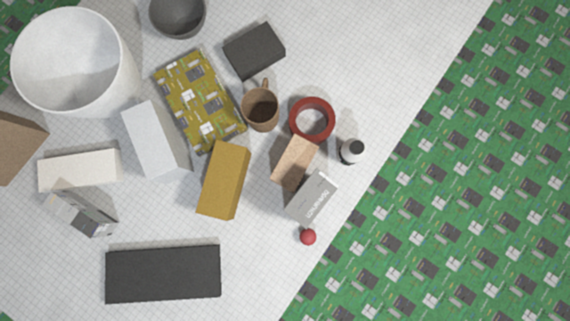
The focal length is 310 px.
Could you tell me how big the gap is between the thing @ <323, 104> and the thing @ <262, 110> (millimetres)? 23 mm
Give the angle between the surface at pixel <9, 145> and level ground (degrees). 90 deg
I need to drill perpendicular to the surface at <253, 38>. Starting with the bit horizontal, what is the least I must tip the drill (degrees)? 90 deg
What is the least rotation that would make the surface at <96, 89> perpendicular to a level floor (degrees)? 90 deg
